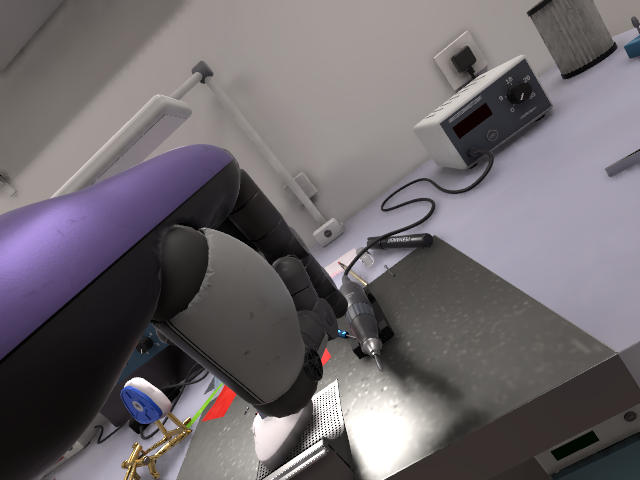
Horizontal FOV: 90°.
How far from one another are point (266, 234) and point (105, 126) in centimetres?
74.6

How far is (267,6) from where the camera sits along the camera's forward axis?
0.675 metres

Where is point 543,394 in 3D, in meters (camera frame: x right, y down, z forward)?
(0.111, 0.077, 0.160)

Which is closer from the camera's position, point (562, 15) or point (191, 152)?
point (191, 152)

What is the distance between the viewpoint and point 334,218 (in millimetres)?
714

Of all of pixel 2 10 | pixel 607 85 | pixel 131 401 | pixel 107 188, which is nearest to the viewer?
pixel 107 188

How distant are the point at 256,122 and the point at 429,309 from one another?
2.016 ft

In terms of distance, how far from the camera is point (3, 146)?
30.40 inches

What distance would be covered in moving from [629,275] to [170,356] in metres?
0.612

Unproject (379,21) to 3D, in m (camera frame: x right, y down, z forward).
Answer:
(0.125, -0.458, 0.675)

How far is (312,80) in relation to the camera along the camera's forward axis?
710 millimetres

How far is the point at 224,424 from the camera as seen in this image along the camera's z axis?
0.353 metres

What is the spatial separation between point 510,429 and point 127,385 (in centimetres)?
40.0

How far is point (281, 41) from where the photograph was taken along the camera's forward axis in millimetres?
692

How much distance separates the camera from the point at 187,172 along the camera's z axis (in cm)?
15.0

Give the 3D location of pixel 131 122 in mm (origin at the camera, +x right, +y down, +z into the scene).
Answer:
(-254, -158, 433)

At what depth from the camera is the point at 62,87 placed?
0.732m

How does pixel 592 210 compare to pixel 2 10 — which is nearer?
pixel 592 210

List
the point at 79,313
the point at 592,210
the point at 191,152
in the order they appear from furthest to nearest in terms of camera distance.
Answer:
the point at 592,210 > the point at 191,152 > the point at 79,313

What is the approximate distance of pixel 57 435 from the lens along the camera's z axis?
0.265 ft

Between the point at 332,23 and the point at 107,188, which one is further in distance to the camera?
the point at 332,23

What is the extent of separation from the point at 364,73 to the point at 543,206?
54.0cm

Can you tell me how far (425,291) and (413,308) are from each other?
2.2 cm
